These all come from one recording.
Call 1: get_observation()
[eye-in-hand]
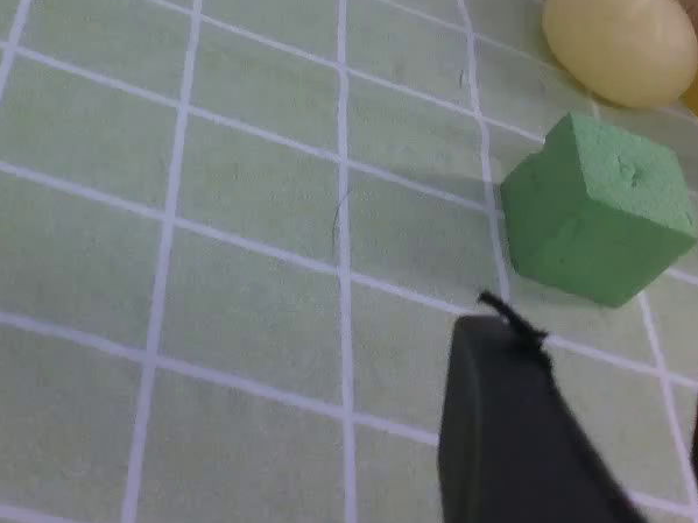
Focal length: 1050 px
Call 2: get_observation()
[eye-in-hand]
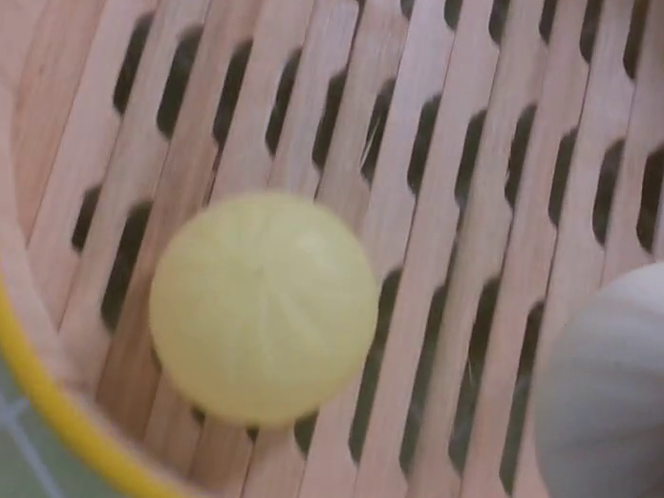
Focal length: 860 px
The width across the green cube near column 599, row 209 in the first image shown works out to 5.2 centimetres.
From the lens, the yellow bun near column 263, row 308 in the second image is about 20.1 centimetres away.
